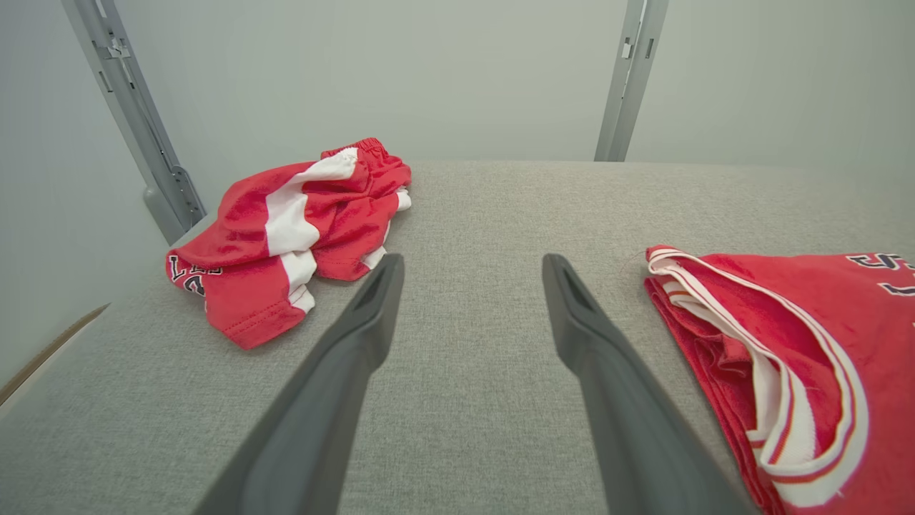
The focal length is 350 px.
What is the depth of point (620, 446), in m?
0.06
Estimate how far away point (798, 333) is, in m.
0.21
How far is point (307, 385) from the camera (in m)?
0.07
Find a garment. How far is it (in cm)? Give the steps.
Location: (300, 226)
Edges: (254, 175), (329, 277)
Apparent size = √((329 − 254)² + (277 − 175)²) = 127 px
True size ≈ 9.8 cm
Distance = focal length × true size / apparent size = 350 × 9.8 / 127 = 27.0 cm
